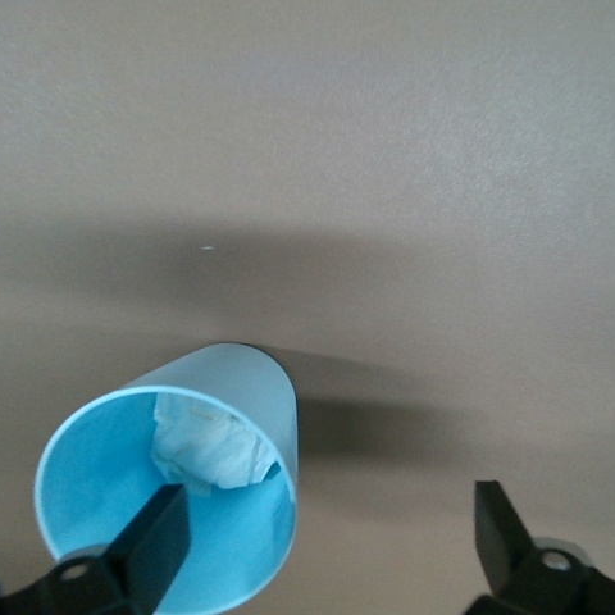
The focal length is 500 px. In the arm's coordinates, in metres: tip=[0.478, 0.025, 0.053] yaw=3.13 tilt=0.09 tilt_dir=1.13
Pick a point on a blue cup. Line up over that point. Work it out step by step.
Blue cup: at (99, 473)
Where the gripper would land: (345, 413)
Error right in the image ≈ -0.085 m
Error up in the image ≈ -0.001 m
Image right, in the arm's axes = (cos(yaw), sin(yaw)) = (cos(3.13), sin(3.13)) = (-1.000, 0.012)
Image up, in the arm's axes = (-sin(yaw), cos(yaw)) = (-0.012, -1.000)
Move = error right * image right + error up * image up = -0.085 * (-1.000, 0.012) + (-0.001) * (-0.012, -1.000) = (0.085, 0.000) m
New position = tip + move = (0.478, 0.025) + (0.085, 0.000) = (0.563, 0.025) m
Length of the move = sqrt(0.085^2 + 0.000^2) = 0.085 m
Lined up to begin with (within 0.02 m)? 0.085 >= 0.02, so no
